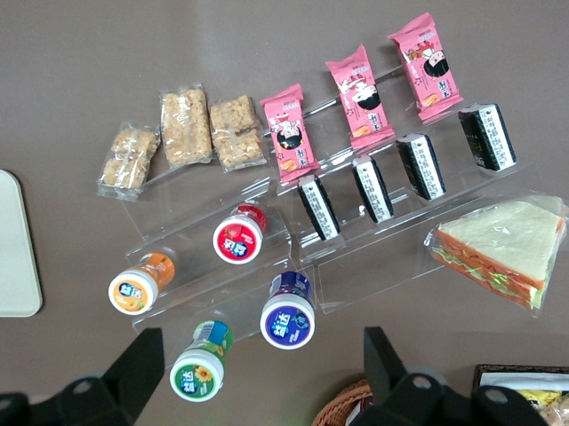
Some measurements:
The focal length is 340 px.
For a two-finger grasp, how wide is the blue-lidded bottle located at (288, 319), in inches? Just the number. 2.1
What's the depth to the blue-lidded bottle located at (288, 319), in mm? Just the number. 340
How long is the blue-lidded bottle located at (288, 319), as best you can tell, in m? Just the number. 0.091
